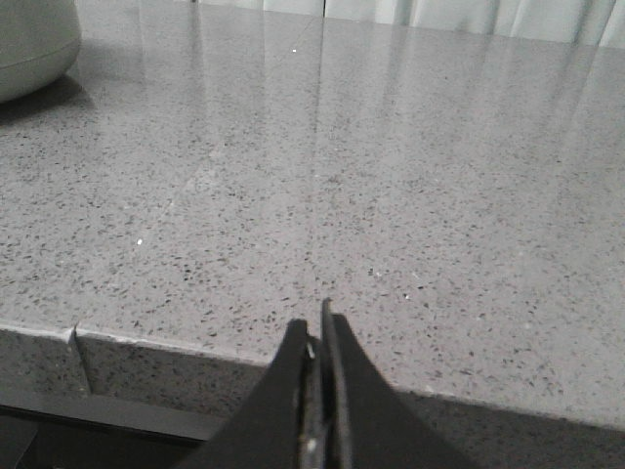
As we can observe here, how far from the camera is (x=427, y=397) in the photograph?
173 millimetres

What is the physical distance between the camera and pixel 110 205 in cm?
25.8

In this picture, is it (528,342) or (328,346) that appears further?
(528,342)

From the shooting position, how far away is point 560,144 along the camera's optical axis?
1.220 ft

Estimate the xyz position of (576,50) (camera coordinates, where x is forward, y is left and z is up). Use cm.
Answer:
(64.2, -35.4, 22.8)

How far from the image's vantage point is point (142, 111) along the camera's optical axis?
366 mm

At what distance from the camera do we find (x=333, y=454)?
8.8 cm

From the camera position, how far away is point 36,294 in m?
0.20

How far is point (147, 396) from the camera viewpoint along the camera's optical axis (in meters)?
0.20

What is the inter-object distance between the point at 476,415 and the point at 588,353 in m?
0.06

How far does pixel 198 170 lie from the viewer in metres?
0.30

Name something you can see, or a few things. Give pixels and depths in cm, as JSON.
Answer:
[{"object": "pot", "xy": [34, 44], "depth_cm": 33.2}]

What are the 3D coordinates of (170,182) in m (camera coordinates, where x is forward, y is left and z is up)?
(0.282, 0.081, 0.024)

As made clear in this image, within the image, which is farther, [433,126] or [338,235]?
[433,126]

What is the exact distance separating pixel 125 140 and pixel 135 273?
14.1 centimetres

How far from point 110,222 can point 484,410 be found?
0.19 meters

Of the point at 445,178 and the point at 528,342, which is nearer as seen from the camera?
the point at 528,342

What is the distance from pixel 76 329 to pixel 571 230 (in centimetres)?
25.2
